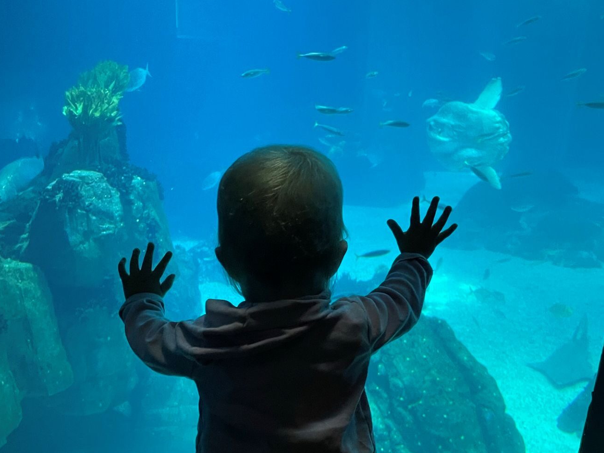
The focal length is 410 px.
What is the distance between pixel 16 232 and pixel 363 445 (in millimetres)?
9958

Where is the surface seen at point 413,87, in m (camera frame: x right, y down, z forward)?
(8.15, -10.18, 30.35)

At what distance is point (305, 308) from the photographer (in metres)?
0.93

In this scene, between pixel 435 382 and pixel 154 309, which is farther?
pixel 435 382

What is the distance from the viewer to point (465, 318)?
10735 millimetres

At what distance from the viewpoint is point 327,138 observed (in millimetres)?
21615

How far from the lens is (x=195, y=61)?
4418 cm

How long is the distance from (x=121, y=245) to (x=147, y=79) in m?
36.8

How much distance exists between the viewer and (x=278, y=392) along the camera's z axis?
900 millimetres

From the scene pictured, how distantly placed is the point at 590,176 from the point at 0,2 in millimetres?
35895

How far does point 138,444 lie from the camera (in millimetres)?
9556

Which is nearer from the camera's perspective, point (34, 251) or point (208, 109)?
point (34, 251)

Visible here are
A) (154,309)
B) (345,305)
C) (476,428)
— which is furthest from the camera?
(476,428)

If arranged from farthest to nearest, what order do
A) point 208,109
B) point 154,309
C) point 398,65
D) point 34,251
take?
point 208,109 > point 398,65 > point 34,251 > point 154,309

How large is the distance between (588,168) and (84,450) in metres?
26.6

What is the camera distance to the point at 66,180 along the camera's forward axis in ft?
27.1

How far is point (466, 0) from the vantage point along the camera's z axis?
98.5 ft

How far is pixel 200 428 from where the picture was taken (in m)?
1.06

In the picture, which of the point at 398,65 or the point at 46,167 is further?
the point at 398,65

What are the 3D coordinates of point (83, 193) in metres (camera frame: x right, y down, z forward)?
(-4.43, -0.66, 8.23)

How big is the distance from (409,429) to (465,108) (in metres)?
11.9

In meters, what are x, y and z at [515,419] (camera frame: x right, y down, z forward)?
(3.90, 3.54, 7.67)

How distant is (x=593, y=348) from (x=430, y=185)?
14580 millimetres
